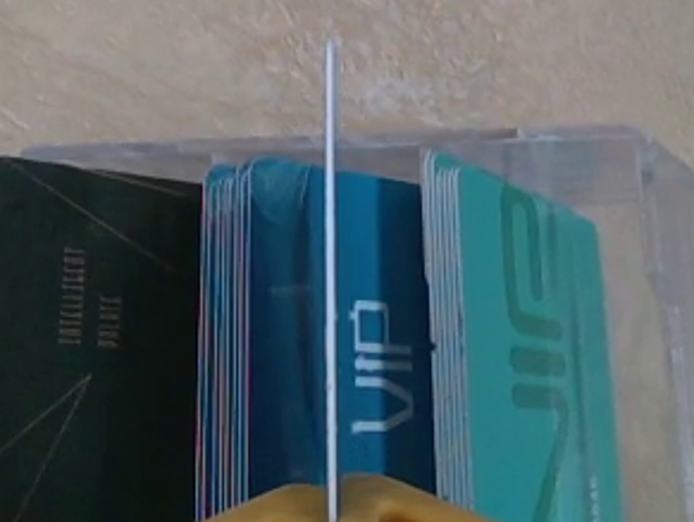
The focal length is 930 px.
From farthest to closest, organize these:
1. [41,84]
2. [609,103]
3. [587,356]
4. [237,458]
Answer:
[41,84]
[609,103]
[587,356]
[237,458]

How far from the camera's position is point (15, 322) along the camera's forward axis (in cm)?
14.1

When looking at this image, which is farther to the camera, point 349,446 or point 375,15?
point 375,15

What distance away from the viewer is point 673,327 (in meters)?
0.18

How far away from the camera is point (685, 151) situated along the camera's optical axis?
0.19m

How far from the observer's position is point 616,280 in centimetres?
18.5

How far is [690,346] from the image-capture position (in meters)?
0.18

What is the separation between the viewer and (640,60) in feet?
0.63

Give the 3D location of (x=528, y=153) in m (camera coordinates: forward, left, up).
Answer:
(0.195, -0.038, 0.023)

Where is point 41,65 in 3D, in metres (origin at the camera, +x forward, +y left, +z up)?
(0.228, 0.077, 0.049)

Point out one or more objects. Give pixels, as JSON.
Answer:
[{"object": "clear tray", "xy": [688, 330]}, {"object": "credit card", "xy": [327, 282]}]

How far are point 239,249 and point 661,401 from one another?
0.293 feet

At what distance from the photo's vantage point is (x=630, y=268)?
0.608ft

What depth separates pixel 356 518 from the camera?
0.08 meters

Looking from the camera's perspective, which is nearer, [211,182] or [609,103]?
[211,182]

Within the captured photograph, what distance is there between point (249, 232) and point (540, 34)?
0.09 m

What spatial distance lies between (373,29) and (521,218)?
74 mm

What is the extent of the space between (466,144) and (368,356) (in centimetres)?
7.1
